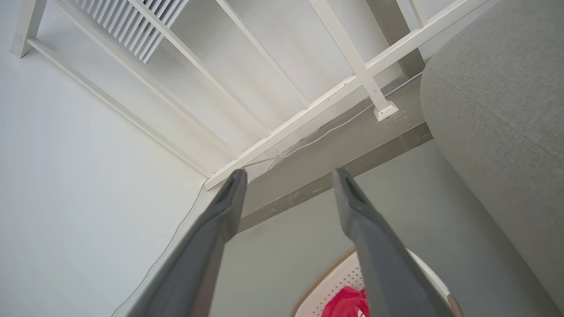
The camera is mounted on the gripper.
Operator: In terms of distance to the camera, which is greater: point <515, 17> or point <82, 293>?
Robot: point <82, 293>
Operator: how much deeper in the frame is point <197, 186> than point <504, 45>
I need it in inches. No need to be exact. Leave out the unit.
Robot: 31
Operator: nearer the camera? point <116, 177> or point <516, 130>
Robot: point <516, 130>
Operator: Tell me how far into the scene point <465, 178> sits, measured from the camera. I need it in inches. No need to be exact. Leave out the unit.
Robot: 14
